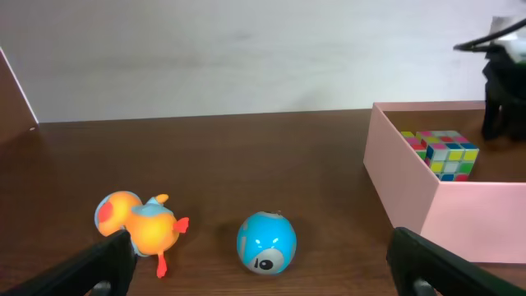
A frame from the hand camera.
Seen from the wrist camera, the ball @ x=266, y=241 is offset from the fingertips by 0.1 inches right.
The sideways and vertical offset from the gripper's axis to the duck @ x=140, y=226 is 4.9 inches left and 4.6 inches down.
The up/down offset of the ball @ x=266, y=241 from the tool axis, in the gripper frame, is 4.3 inches down.
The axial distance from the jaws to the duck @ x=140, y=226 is 5.4 inches.
